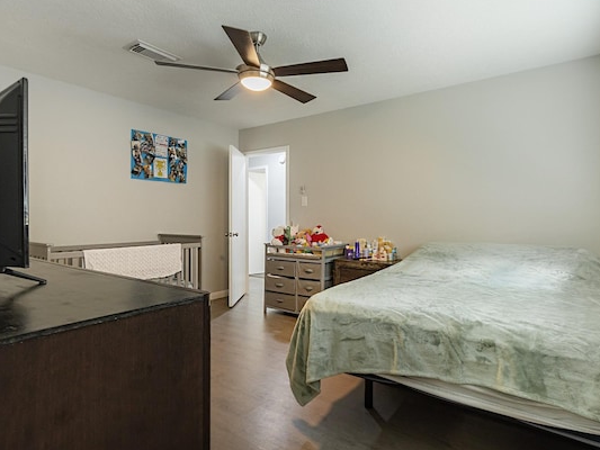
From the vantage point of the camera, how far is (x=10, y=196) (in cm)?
87

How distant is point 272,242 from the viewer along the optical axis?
4278mm

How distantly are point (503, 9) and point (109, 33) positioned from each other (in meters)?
2.69

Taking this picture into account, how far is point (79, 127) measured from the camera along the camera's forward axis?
3.67 metres

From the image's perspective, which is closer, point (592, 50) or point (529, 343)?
point (529, 343)

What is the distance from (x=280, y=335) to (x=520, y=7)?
10.3 ft

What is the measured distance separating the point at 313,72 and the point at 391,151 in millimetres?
1690

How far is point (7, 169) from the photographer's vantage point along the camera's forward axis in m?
0.87

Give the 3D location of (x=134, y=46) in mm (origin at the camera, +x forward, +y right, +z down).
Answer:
(2698, -1251, -1359)

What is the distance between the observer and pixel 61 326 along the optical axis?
0.70 m

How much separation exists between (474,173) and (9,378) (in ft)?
11.6

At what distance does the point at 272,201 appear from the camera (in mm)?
6908

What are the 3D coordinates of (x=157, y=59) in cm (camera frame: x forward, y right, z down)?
(291, -117, -137)

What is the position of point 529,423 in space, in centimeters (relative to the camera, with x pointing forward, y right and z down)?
(134, 92, 80)

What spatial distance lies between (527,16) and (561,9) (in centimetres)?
19

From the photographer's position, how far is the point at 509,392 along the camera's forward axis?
131 cm

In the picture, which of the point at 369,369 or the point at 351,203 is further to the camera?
the point at 351,203

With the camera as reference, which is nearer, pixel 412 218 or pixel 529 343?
pixel 529 343

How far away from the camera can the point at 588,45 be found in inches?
99.3

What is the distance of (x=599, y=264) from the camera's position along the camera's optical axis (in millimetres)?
2384

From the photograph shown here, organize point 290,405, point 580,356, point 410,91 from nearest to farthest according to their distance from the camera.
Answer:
point 580,356, point 290,405, point 410,91

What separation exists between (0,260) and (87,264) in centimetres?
255

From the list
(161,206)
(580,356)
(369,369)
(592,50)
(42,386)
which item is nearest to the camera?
(42,386)
